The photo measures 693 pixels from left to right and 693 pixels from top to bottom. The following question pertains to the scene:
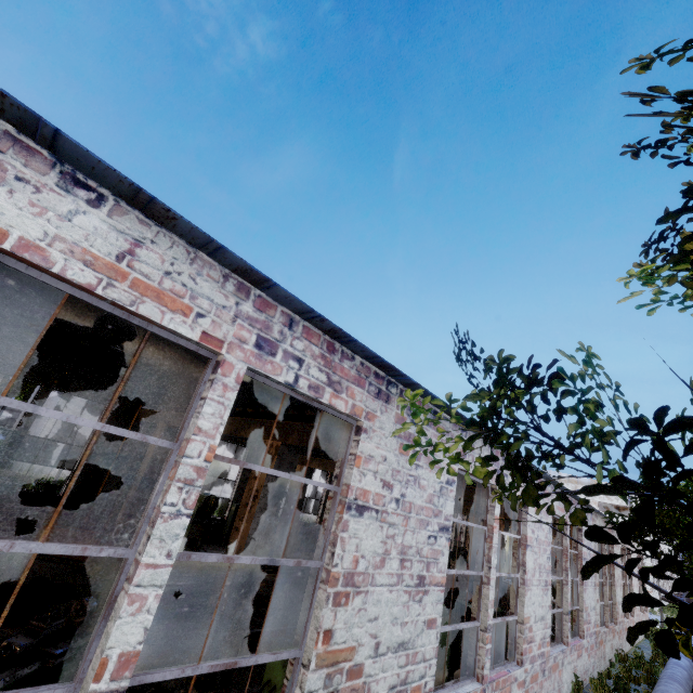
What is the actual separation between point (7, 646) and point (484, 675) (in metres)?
6.66

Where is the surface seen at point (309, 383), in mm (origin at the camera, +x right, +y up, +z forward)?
(-397, -397, 3680)

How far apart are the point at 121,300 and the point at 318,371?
6.39ft

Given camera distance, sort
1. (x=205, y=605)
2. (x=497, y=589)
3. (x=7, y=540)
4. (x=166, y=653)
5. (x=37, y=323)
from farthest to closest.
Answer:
(x=497, y=589), (x=205, y=605), (x=166, y=653), (x=37, y=323), (x=7, y=540)

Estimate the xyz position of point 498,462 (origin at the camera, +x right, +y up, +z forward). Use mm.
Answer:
(3132, -2396, 7133)

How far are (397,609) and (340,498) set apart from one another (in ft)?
5.80

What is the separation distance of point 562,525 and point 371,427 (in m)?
2.12

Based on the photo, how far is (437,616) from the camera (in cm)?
500

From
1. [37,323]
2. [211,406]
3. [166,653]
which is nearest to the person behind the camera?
[211,406]

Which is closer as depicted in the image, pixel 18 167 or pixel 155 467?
pixel 18 167

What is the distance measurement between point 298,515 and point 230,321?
13.3m

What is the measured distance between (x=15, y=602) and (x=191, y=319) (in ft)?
25.5

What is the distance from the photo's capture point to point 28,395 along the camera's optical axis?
43062mm

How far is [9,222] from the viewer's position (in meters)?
2.10

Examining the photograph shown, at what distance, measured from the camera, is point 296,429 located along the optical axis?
6695 mm

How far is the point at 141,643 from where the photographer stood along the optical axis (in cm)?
238

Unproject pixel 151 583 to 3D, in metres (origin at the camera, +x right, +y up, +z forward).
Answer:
(-1.38, -1.68, 2.45)

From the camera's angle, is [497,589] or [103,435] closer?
[103,435]

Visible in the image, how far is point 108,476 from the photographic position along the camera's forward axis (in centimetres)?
1226

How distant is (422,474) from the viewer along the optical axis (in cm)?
507

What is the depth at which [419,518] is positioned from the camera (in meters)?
4.91

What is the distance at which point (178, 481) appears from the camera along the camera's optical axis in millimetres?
2648

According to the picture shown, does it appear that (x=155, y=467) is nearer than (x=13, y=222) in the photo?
No
